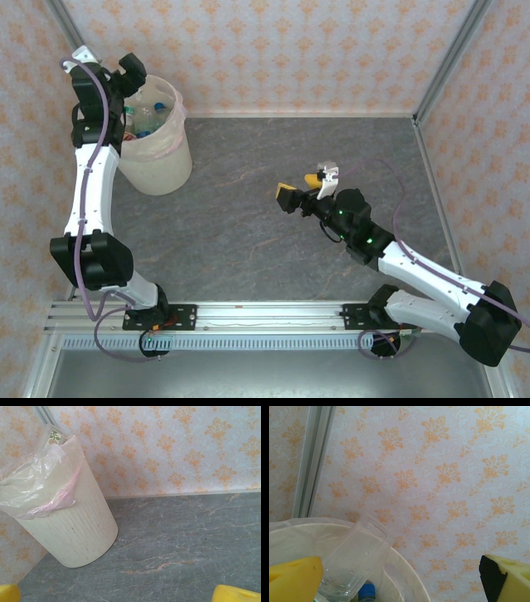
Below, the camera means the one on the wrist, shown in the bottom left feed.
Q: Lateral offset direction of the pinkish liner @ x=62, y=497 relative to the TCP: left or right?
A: left
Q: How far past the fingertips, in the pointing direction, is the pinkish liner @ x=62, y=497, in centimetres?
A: 33.3
